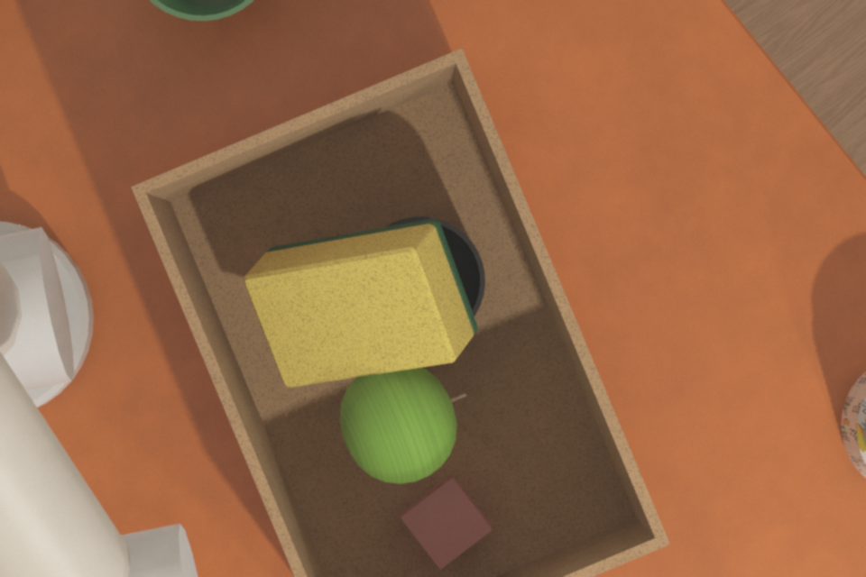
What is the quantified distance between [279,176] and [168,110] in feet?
0.26

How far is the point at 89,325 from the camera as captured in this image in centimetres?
196.7

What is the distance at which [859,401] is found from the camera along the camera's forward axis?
6.312ft

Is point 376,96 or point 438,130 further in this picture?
point 438,130

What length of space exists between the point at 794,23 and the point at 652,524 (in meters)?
1.06

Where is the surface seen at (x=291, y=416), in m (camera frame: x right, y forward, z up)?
(-0.086, 1.987, -0.078)

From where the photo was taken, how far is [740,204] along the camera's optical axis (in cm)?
199.0

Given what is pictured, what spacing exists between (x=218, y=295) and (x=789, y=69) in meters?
0.95

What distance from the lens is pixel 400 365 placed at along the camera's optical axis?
1.86 meters

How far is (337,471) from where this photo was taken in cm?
198.7

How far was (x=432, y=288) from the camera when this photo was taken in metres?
1.84

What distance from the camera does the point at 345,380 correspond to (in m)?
1.99

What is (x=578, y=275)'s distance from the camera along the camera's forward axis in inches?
78.35

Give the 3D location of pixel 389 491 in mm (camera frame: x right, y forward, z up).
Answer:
(-27, 1987, -124)

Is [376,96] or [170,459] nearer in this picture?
[376,96]

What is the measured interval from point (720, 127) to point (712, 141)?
0.40 inches

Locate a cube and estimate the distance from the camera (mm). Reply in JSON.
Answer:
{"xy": [446, 521], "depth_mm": 1948}

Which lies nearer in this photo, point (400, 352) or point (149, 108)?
point (400, 352)
